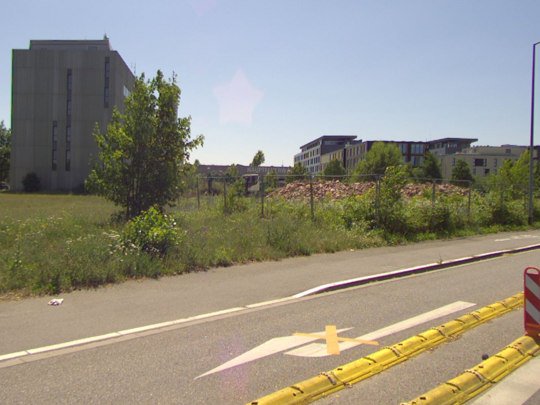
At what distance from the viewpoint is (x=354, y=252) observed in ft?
39.1

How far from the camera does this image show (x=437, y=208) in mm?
17137

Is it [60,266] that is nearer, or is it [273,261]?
[60,266]

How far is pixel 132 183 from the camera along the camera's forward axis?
1629 cm

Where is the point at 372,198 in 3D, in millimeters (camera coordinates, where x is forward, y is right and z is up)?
(15816, 3173, 137)

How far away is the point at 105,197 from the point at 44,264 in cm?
858

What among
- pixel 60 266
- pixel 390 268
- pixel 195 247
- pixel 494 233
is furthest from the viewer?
pixel 494 233

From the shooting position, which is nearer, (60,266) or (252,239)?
(60,266)

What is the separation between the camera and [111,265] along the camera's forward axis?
7499 mm

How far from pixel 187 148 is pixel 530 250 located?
11.0m

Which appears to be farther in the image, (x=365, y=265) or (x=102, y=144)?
(x=102, y=144)

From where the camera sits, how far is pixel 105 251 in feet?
26.1

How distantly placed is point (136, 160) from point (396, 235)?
28.2 ft

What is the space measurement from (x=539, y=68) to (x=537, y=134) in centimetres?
292

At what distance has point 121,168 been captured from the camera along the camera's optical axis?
15318 mm

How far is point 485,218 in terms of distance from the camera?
2111 centimetres

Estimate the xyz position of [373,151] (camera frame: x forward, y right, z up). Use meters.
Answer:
(75.35, 15.32, 7.50)

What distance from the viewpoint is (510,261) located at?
1213cm

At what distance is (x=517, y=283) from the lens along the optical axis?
9080mm

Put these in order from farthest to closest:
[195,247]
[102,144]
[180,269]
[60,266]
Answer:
1. [102,144]
2. [195,247]
3. [180,269]
4. [60,266]

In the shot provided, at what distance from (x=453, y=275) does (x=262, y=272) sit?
146 inches

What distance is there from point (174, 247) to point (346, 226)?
26.8 ft

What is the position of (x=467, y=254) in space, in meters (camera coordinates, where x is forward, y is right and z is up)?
(12.41, 4.67, -1.20)
